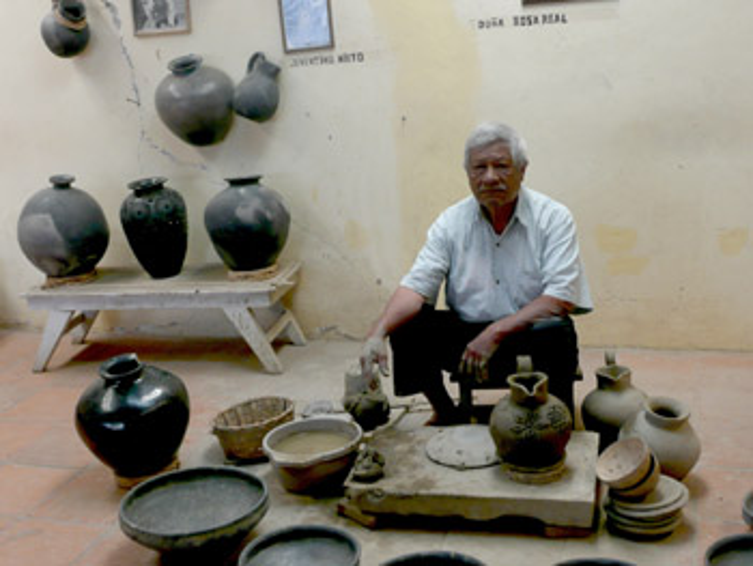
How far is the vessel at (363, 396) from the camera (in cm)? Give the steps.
Opposite edges: (363, 372), (363, 429)
True size ≈ 18.5 cm
Apparent size = 429 - 372 = 57 px
Focal length ≈ 940 px
Depth = focal length * true size / apparent size = 940 * 18.5 / 57 = 305.1 cm
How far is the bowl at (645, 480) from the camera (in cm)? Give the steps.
Opposite edges: (610, 497), (656, 457)
True size ≈ 14.4 cm
Apparent size = sqrt((656 - 610)^2 + (497 - 457)^2) = 61 px
Depth = focal length * true size / apparent size = 940 * 14.4 / 61 = 221.9 cm
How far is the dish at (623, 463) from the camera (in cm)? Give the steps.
Opposite edges: (595, 464), (650, 464)
True size ≈ 13.1 cm
Apparent size = 650 - 595 = 55 px
Depth = focal length * true size / apparent size = 940 * 13.1 / 55 = 223.9 cm
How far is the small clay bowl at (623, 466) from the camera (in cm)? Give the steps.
Opposite edges: (595, 464), (650, 464)
True size ≈ 13.1 cm
Apparent size = 650 - 595 = 55 px
Depth = focal length * true size / apparent size = 940 * 13.1 / 55 = 223.9 cm
